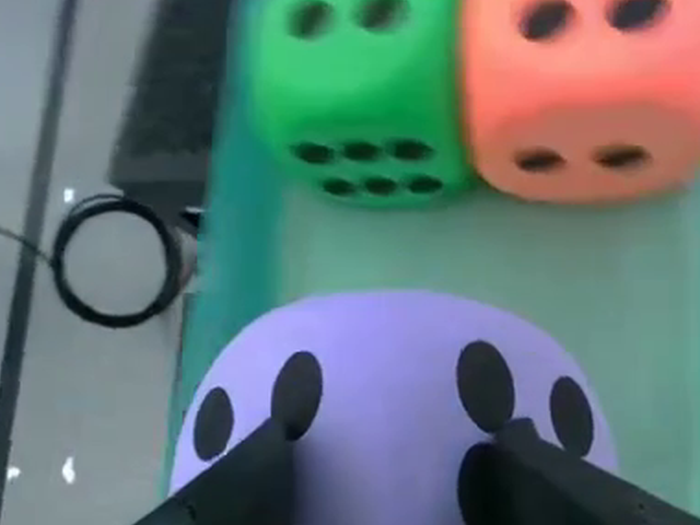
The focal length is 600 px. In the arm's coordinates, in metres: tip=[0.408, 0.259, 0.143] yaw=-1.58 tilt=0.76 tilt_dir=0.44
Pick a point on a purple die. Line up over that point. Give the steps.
Purple die: pixel (384, 396)
Where the gripper would land: (389, 439)
Offset right in the picture ≈ 0.003 m
Offset up in the picture ≈ 0.005 m
Picture right, in the arm's axes = (cos(yaw), sin(yaw)) = (cos(-1.58), sin(-1.58)) = (-0.009, -1.000)
Picture up, in the arm's axes = (-sin(yaw), cos(yaw)) = (1.000, -0.009)
Move = offset right × picture right + offset up × picture up = 0.003 × (-0.009, -1.000) + 0.005 × (1.000, -0.009) = (0.005, -0.003) m
Goal = tip + move = (0.408, 0.259) + (0.005, -0.003) = (0.413, 0.256) m
Length of the move = √(0.005² + (-0.003)²) = 0.006 m
Lined up before moving (within 0.02 m)? 0.006 < 0.02, so yes
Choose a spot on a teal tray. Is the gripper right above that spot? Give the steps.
Teal tray: pixel (699, 330)
Where the gripper would land: (389, 439)
Offset right in the picture ≈ 0.076 m
Offset up in the picture ≈ 0.053 m
Picture right, in the arm's axes = (cos(yaw), sin(yaw)) = (cos(-1.58), sin(-1.58)) = (-0.009, -1.000)
Picture up, in the arm's axes = (-sin(yaw), cos(yaw)) = (1.000, -0.009)
Move = offset right × picture right + offset up × picture up = 0.076 × (-0.009, -1.000) + 0.053 × (1.000, -0.009) = (0.052, -0.076) m
Goal = tip + move = (0.408, 0.259) + (0.052, -0.076) = (0.460, 0.183) m
Length of the move = √(0.052² + (-0.076)²) = 0.092 m
Lined up (within 0.02 m)? 0.092 ≥ 0.02, so no
